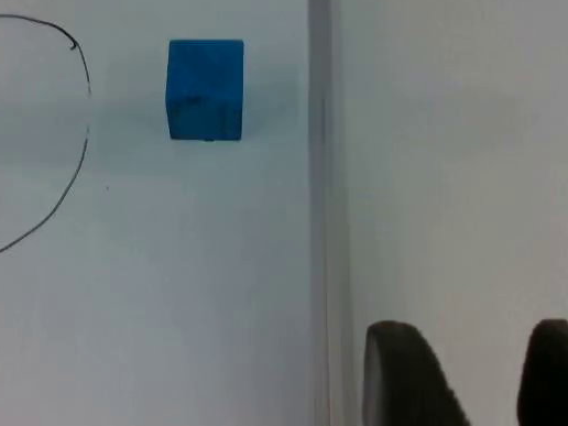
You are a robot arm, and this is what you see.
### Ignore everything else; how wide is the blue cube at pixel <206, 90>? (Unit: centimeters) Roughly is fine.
Looks like 5 centimeters.

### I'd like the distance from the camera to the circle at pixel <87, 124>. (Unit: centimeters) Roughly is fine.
Somewhere near 47 centimeters.

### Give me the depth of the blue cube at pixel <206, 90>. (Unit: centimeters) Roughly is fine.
Depth: 42 centimeters.

